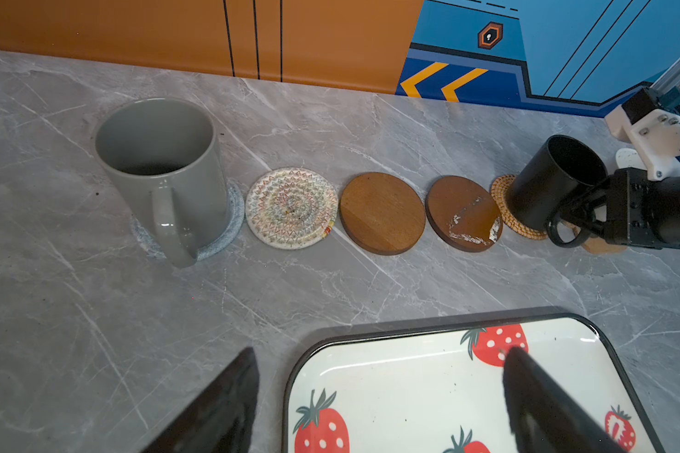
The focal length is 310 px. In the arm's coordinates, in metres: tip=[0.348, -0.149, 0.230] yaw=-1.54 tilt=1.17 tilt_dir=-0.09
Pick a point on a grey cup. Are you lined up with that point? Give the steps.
Grey cup: at (156, 144)
Where the gripper would land if lowered vertically: (310, 428)
Error right in the image ≈ -0.165 m
Error up in the image ≈ 0.183 m
Image right, in the arm's axes = (cos(yaw), sin(yaw)) = (cos(-1.54), sin(-1.54)) = (0.031, -1.000)
Image up, in the arm's axes = (-sin(yaw), cos(yaw)) = (1.000, 0.031)
Move = error right × image right + error up × image up = -0.165 × (0.031, -1.000) + 0.183 × (1.000, 0.031) = (0.178, 0.171) m
Target = tip + move = (0.348, -0.149) + (0.178, 0.171) = (0.526, 0.022) m
Distance to move = √(0.178² + 0.171²) = 0.247 m
Lined up (within 0.02 m)? 0.247 ≥ 0.02, so no
